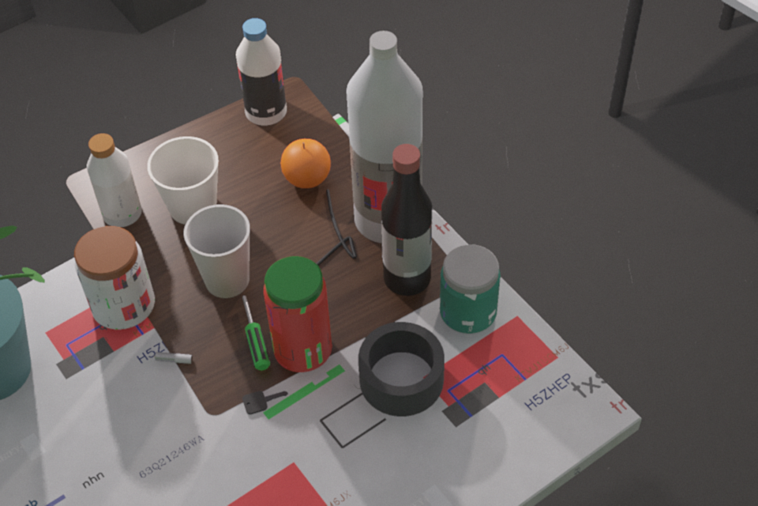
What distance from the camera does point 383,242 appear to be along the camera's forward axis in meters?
1.46

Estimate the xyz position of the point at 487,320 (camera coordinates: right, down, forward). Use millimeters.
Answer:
(131, 81, 1461)

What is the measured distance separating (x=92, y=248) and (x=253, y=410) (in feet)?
0.88

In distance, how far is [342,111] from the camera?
2.59 meters

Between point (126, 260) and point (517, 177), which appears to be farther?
point (517, 177)

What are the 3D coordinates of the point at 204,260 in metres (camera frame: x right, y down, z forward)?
(-0.207, 0.009, 1.442)

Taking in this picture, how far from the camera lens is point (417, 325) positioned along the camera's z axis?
1.43 meters

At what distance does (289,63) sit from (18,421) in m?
1.42

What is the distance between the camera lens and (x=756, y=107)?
2.57 m

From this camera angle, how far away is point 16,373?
141.5cm

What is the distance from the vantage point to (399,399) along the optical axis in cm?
138.0

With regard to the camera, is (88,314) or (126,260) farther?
(88,314)

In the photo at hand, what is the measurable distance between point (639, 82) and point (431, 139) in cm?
47.9

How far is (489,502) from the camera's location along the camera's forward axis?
1343 mm

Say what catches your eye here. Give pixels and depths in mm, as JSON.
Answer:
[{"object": "bottle", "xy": [380, 126], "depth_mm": 1389}]

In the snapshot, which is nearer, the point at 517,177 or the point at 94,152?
the point at 94,152

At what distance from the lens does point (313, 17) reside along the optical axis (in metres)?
2.77

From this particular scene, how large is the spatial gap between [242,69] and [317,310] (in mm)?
419
